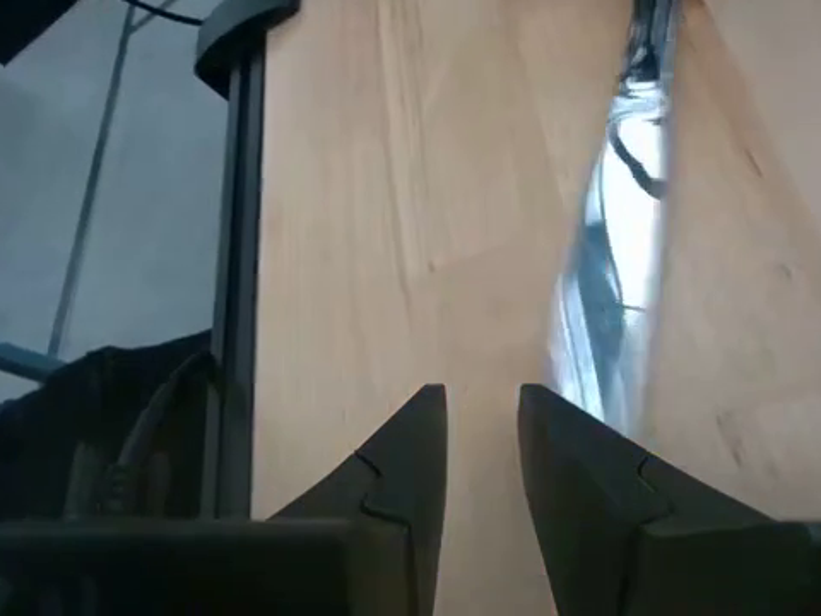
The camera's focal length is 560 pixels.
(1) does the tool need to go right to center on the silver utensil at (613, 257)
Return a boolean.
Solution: true
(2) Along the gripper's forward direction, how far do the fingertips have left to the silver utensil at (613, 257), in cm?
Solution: It's 2.4cm.
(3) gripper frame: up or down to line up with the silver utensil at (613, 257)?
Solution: Move up.
